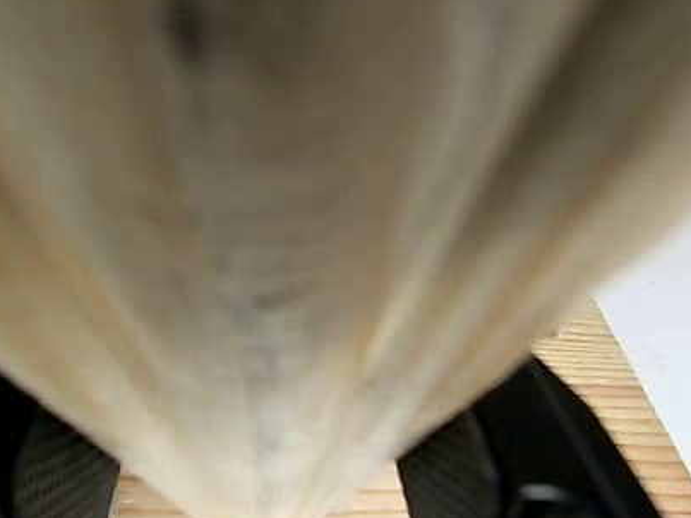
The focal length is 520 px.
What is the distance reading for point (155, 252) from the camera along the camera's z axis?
0.055 meters

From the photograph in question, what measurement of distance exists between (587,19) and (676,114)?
1.9 cm

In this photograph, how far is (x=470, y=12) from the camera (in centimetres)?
4.8

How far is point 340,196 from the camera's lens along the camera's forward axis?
53mm

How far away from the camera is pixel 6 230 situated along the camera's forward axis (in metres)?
0.055

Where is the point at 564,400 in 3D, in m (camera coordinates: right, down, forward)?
(0.022, 0.015, 0.059)

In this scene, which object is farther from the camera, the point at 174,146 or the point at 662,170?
the point at 662,170

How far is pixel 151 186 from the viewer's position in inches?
2.01

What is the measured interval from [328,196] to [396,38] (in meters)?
0.016

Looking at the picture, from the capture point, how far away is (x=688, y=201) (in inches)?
3.13

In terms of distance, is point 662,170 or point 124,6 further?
point 662,170

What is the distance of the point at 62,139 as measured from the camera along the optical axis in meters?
0.049

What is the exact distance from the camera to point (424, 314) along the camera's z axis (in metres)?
0.061

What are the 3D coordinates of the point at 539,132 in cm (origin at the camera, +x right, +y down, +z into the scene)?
(2.0, -1.3, 5.7)

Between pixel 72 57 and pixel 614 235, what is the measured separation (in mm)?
67

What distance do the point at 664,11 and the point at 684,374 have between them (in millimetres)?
286

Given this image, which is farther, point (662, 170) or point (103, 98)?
point (662, 170)

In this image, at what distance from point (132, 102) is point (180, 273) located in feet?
0.062

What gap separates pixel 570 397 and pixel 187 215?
4.4 cm

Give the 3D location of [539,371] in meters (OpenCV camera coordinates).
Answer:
(0.020, 0.012, 0.060)

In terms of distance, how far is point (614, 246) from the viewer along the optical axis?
0.074 m
